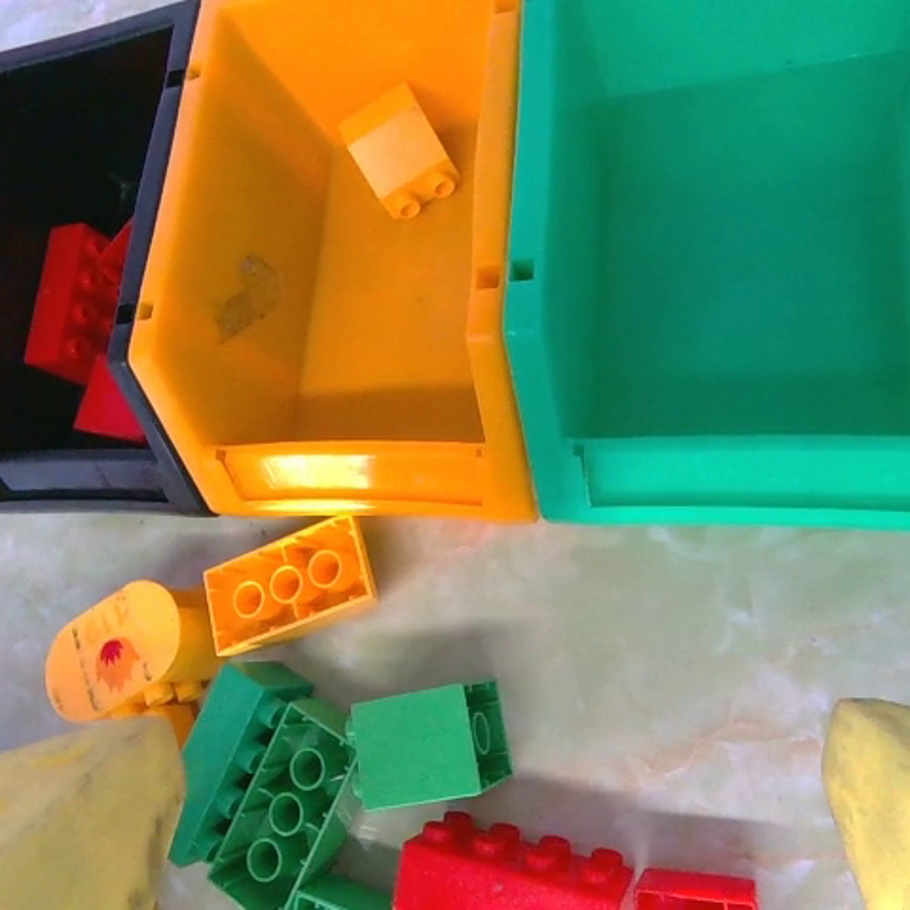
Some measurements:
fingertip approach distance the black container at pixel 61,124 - 282 millimeters
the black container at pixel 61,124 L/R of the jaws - Left
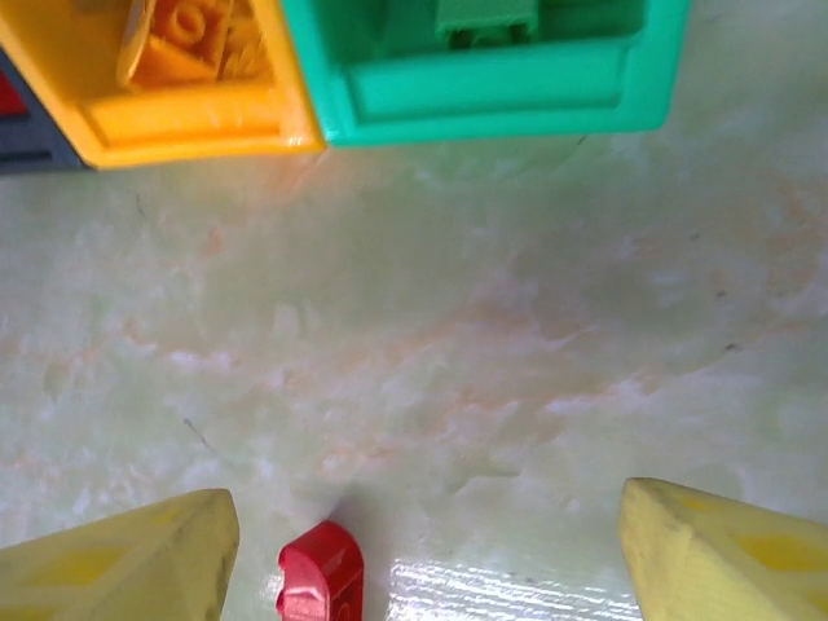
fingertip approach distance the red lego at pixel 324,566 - 57 millimeters
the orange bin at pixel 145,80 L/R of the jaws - Left
